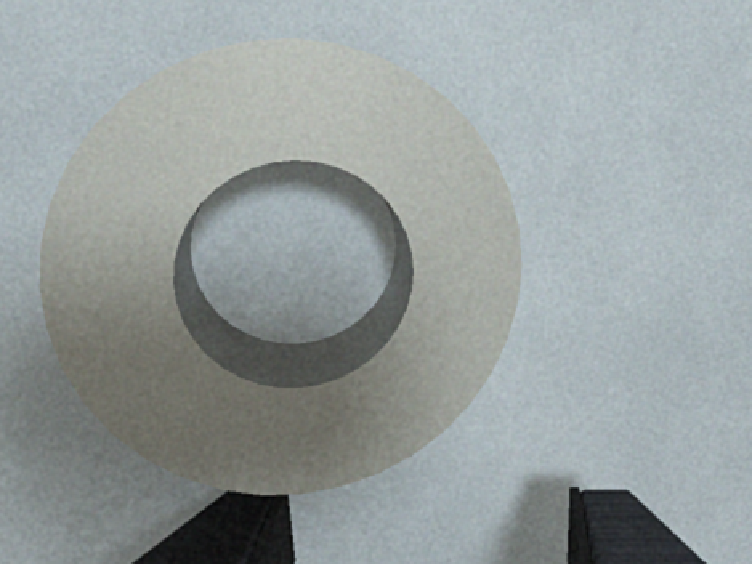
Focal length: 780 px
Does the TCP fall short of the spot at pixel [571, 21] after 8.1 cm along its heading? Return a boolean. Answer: False
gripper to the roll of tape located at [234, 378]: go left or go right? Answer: Left
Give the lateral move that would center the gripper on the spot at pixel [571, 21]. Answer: Right: 2.3 cm
